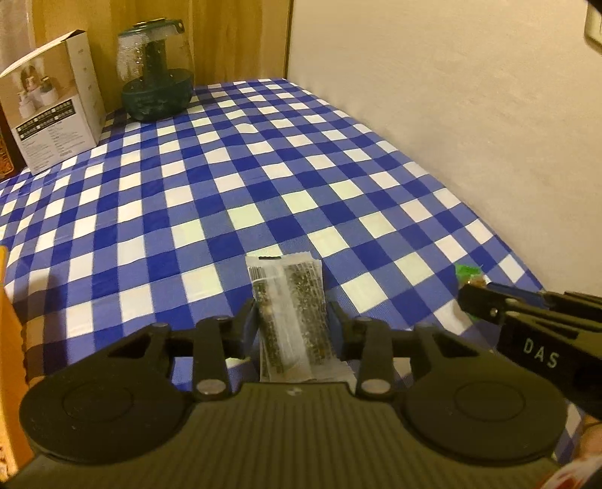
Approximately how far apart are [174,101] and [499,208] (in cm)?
47.0

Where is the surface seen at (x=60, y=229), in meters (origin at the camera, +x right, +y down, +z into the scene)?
(-0.248, -0.009, 0.224)

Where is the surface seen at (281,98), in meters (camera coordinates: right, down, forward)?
(-0.021, -0.249, 0.457)

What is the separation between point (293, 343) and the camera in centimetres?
13.7

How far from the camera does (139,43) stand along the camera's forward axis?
0.282 m

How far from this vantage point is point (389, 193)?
11.38 inches

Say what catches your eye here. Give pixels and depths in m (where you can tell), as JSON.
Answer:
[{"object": "clear sesame bar", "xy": [290, 316]}, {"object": "cloth", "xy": [211, 177], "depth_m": 0.289}, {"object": "dark green jar", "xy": [156, 72], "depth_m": 0.326}, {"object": "white box", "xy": [57, 113]}]

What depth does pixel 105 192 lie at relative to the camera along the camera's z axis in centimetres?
26.6

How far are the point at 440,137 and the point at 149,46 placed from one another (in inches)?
16.21

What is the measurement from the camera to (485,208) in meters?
0.268

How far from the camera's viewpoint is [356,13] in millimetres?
317

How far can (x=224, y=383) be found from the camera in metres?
0.062

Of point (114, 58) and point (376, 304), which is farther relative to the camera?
point (114, 58)

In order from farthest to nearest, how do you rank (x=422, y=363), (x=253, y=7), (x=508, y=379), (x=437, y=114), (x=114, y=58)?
1. (x=253, y=7)
2. (x=114, y=58)
3. (x=437, y=114)
4. (x=422, y=363)
5. (x=508, y=379)

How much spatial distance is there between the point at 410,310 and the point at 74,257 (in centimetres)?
29.5

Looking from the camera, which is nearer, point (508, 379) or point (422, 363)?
point (508, 379)

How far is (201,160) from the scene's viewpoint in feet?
1.012

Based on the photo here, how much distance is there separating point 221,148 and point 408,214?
23.0 centimetres
